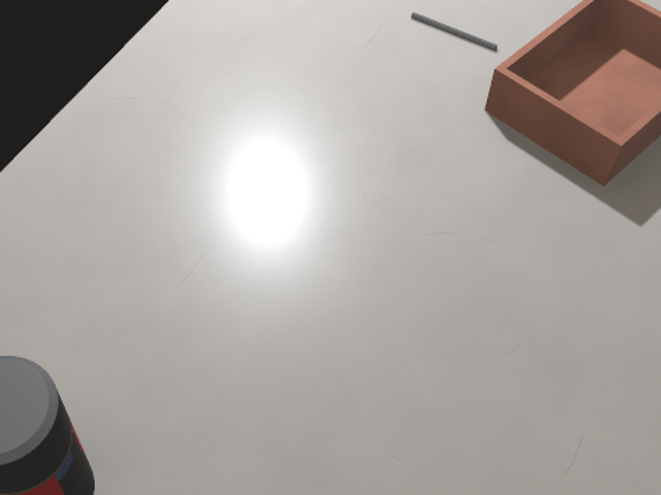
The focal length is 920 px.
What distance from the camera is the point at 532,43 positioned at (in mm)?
773

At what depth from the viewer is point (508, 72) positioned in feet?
2.467

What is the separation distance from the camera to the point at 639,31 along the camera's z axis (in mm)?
819

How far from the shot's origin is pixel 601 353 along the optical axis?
652mm

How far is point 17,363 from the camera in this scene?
490 mm

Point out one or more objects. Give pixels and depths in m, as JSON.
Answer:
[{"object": "tray", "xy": [604, 81], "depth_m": 0.811}, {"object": "can", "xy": [17, 447], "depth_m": 0.461}]

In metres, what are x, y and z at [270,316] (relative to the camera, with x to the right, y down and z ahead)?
(-0.043, 0.050, 0.660)

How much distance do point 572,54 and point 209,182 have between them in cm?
33.9

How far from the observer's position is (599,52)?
83.3 centimetres

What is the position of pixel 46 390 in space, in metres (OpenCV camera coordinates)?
(-0.152, 0.076, 0.481)

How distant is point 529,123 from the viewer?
76.2 centimetres

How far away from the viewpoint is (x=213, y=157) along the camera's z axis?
2.459 feet
